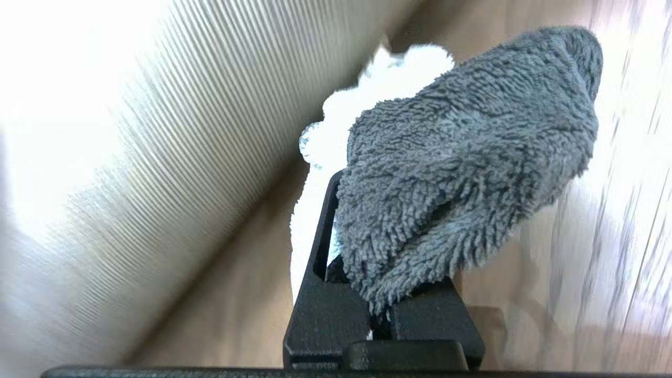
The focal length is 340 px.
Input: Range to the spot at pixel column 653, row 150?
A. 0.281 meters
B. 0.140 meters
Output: B
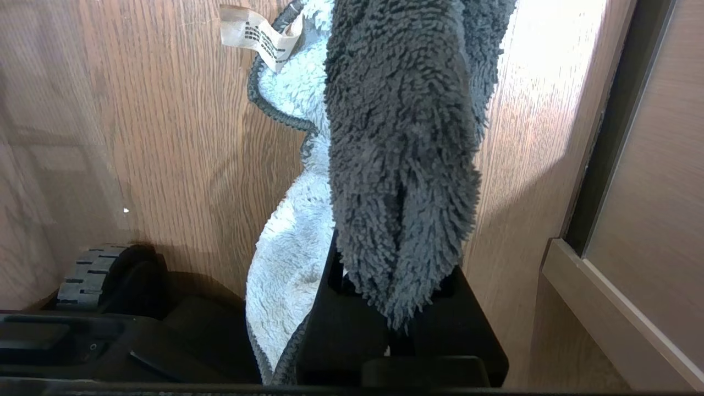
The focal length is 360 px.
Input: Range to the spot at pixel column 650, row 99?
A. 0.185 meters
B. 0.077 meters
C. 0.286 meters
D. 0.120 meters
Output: C
